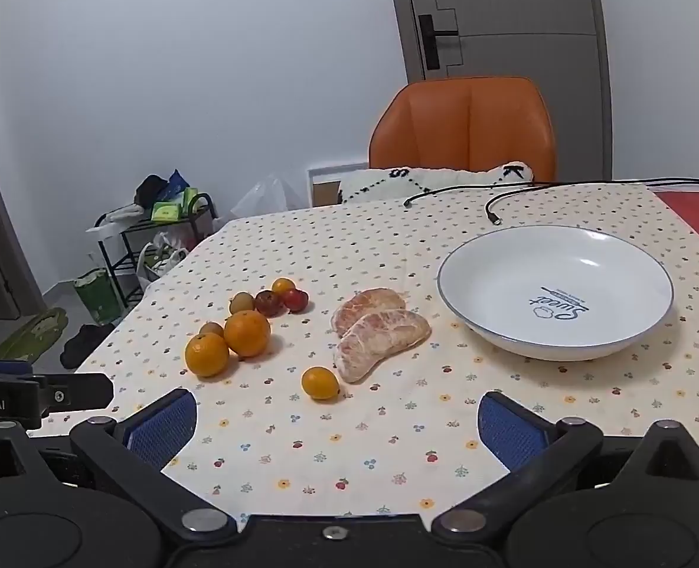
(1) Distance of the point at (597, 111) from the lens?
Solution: Roughly 1.603 m
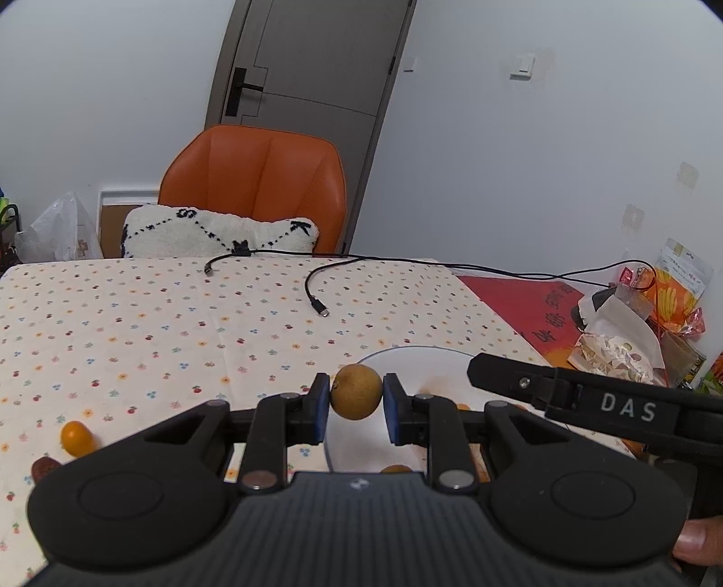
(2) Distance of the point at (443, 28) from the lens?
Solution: Roughly 1.137 m
